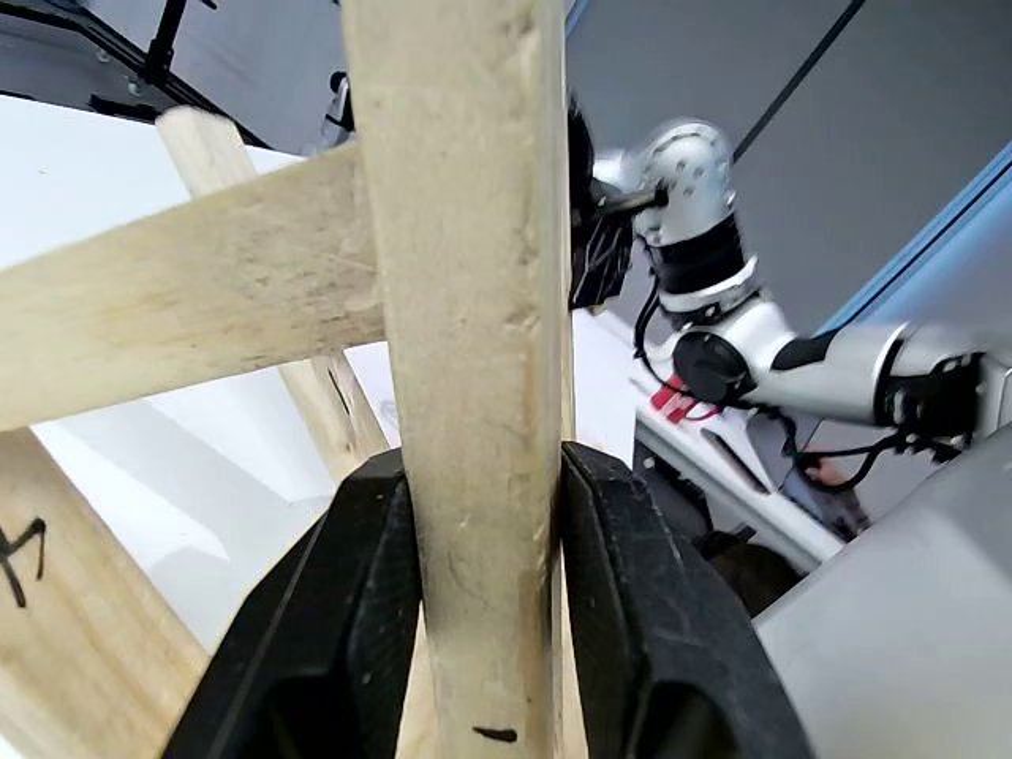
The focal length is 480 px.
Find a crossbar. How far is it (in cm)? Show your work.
Position in the image: (190, 299)
Edges: (161, 214), (201, 381)
Size in the image = sqrt((201 - 161)^2 + (381 - 214)^2) = 172 px
True size: about 3.1 cm
Distance from the camera = focal length * true size / size in the image = 480 * 3.1 / 172 = 8.7 cm
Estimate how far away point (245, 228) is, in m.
0.079
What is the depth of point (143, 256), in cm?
8.4
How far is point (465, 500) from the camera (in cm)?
7.4
